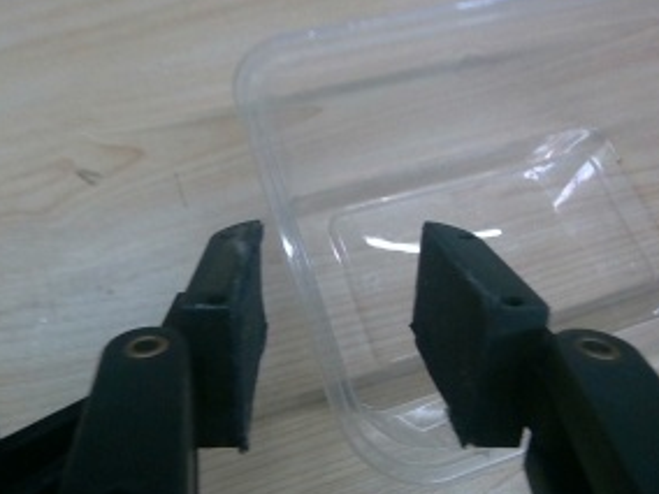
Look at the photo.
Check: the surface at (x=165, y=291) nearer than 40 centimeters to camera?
yes
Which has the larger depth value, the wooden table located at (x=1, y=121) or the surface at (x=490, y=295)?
the wooden table located at (x=1, y=121)
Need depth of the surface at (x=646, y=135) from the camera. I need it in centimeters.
22.1 centimeters
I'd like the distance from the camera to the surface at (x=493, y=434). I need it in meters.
0.085 meters
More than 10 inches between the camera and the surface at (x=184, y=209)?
no
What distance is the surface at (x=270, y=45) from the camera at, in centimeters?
21.6 centimeters
